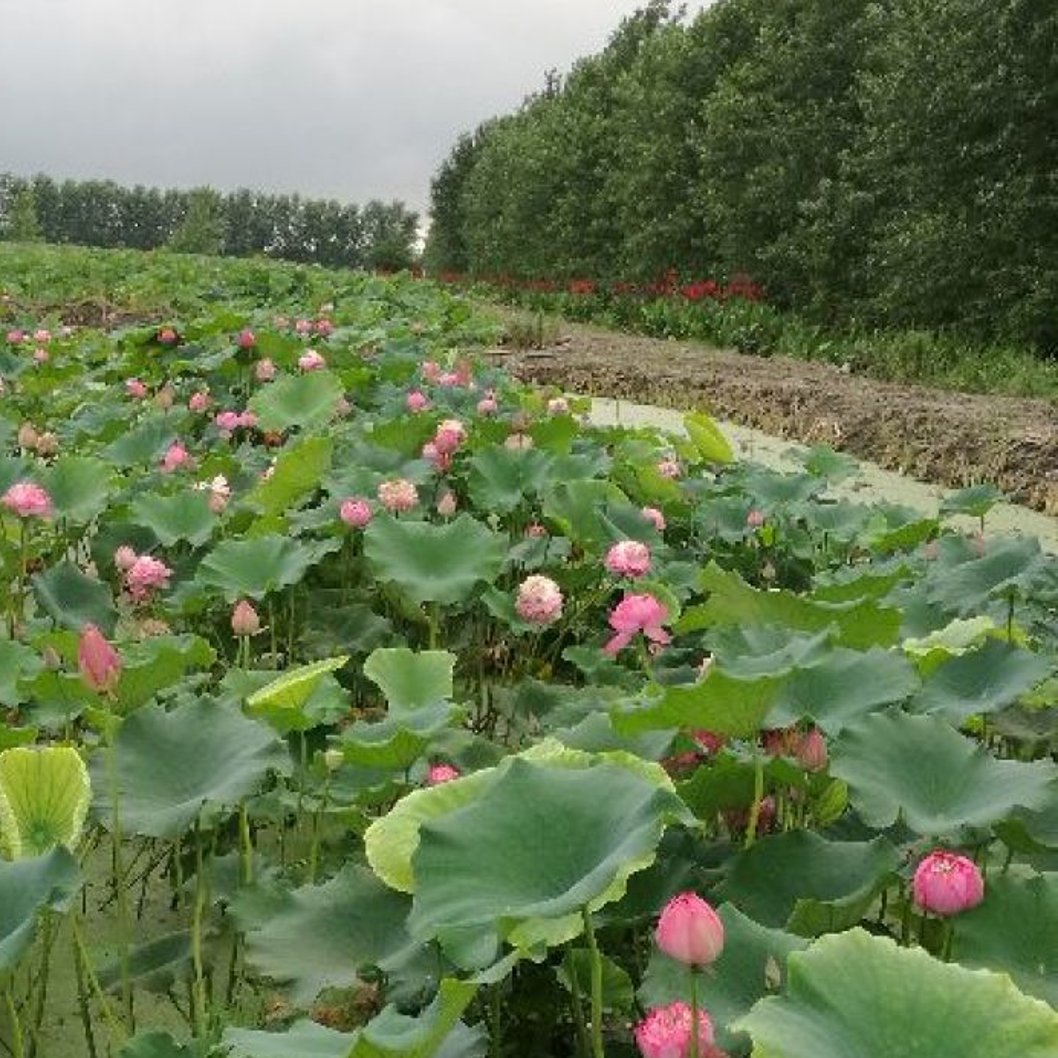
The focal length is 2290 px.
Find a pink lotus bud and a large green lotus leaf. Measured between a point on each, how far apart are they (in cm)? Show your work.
Pink lotus bud: pixel (675, 1043), depth ≈ 335.6 cm
Large green lotus leaf: pixel (535, 856), depth ≈ 353.9 cm
Gap across the image ≈ 33.1 cm
Depth gap = 353.9 - 335.6 = 18.3 cm
Distance = √(gap across the image² + depth gap²) = √(33.1² + 18.3²) = 37.8 cm
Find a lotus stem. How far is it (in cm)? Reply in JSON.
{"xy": [603, 1057], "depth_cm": 337.8}
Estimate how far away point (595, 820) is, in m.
3.532
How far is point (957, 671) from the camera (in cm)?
483.7
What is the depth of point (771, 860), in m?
4.017
